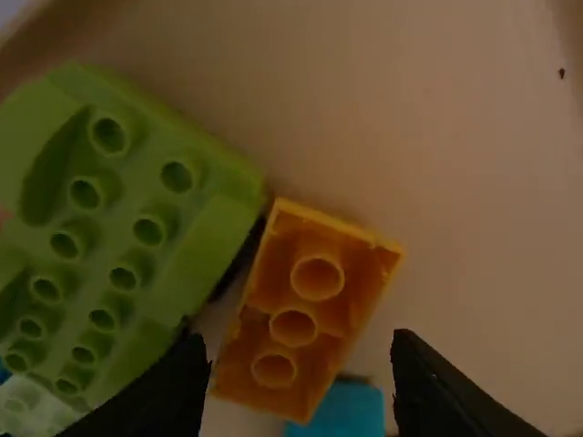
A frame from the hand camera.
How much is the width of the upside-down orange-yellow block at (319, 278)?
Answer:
3.1 centimetres
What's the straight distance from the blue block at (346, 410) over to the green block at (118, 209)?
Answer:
9.4 centimetres
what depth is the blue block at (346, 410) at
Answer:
11.8 centimetres
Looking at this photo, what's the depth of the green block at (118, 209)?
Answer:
8.4 centimetres
